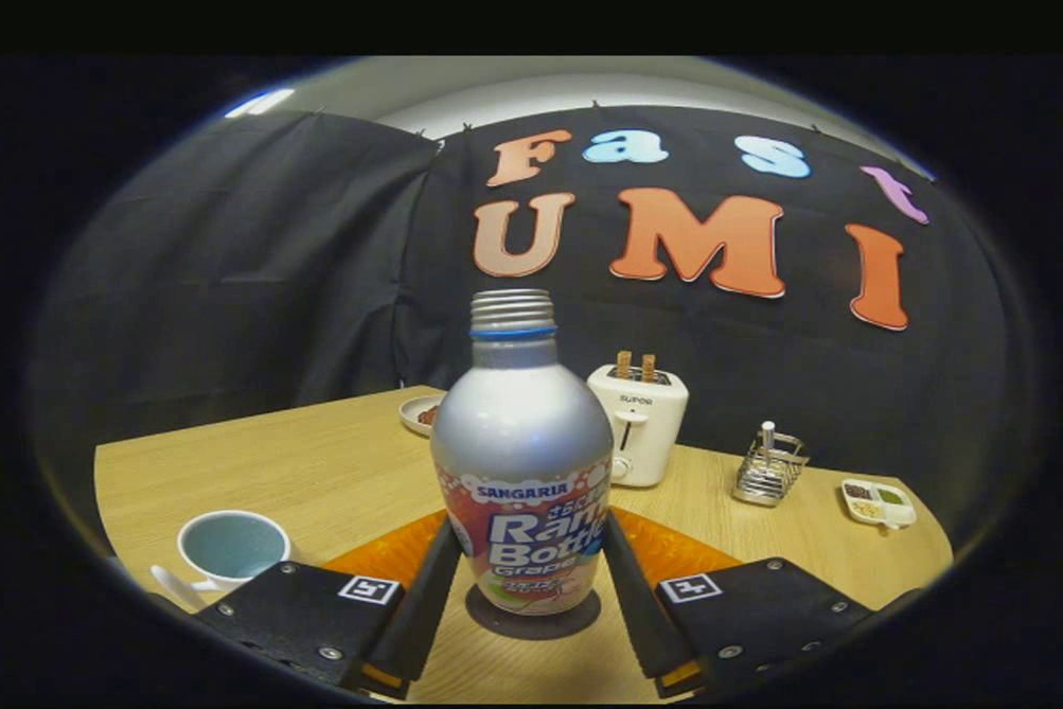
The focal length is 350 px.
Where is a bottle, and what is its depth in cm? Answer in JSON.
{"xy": [519, 426], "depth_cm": 9.8}
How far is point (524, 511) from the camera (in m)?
0.102
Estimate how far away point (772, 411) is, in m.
0.605
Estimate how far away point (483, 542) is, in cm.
11.2
